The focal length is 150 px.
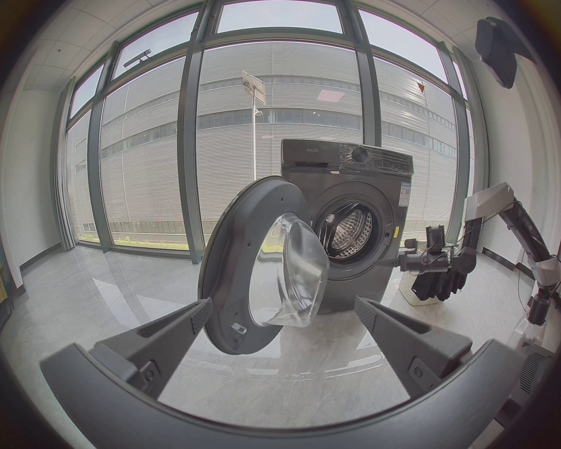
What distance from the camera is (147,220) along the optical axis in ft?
4.100

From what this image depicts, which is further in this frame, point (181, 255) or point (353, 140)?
point (181, 255)

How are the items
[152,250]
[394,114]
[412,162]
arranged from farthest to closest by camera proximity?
[152,250] → [394,114] → [412,162]

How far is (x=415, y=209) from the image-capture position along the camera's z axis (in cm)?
125.9

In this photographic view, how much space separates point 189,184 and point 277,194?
3.511 ft

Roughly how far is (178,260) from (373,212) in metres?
1.557

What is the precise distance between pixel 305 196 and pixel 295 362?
672 millimetres

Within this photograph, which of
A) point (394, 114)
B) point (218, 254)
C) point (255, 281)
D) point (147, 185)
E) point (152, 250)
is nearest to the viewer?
point (218, 254)

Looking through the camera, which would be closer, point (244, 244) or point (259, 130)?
point (244, 244)

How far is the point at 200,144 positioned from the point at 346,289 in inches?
56.91

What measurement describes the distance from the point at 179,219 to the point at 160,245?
1.423 feet

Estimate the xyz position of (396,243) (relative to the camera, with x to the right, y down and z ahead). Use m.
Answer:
(0.551, 0.091, 0.614)

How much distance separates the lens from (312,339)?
1.939ft

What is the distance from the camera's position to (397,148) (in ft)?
3.391

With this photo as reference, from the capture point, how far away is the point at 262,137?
1.070 m

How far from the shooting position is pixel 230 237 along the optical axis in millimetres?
223

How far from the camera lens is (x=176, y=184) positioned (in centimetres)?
115.9

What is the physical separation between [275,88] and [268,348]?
166.3 centimetres

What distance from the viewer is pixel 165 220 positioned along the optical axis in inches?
49.34

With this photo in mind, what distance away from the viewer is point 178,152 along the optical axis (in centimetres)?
94.2

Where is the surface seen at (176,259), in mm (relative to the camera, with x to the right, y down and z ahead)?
(-1014, 342, 1280)

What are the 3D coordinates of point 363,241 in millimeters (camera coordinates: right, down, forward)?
(392, 84, 658)

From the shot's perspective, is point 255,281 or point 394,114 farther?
point 394,114
